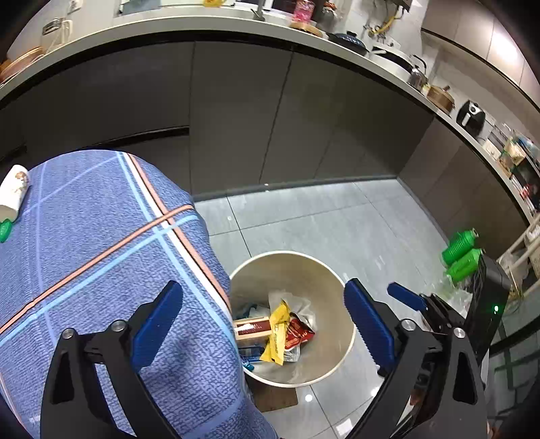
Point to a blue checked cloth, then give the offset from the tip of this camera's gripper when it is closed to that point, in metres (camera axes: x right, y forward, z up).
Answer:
(95,243), offset (-0.166, 0.021, 0.018)

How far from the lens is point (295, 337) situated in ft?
1.18

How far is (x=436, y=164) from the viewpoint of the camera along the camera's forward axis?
1.16 meters

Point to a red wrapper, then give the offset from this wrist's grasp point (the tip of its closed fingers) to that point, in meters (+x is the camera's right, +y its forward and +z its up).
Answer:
(299, 333), offset (0.066, 0.230, -0.171)

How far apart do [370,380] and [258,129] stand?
1.10 meters

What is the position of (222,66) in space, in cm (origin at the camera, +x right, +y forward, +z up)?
(-13.5, 50.2, 50.8)

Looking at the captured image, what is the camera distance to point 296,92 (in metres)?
0.67

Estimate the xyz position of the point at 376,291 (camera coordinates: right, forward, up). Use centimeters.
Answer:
(52.2, 84.2, -30.4)

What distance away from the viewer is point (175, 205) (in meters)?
0.20

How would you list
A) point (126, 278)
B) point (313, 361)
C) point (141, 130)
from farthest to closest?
point (141, 130) > point (313, 361) > point (126, 278)

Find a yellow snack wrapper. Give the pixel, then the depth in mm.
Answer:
(277, 333), 340 mm

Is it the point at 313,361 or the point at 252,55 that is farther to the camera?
the point at 252,55

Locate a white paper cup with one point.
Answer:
[14,192]

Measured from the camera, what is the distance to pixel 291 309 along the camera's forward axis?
1.211 ft

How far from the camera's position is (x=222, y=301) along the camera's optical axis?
0.15 meters

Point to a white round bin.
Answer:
(341, 294)

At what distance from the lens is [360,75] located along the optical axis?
663 millimetres

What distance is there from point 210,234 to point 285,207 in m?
0.40

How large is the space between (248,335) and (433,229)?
1705 mm

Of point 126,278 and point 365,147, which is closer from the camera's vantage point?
point 126,278

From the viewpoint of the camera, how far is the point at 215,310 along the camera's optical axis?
0.14 m

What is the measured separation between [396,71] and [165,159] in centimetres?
140.5
